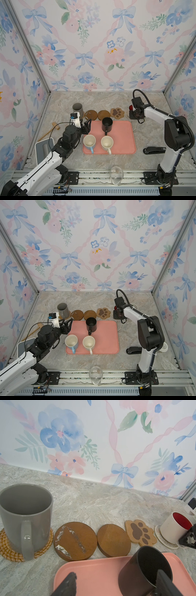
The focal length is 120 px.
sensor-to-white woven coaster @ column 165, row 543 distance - 45cm
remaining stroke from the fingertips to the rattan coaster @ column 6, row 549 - 13cm
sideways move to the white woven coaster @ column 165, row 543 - right: 19cm
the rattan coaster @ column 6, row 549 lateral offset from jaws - left: 22cm
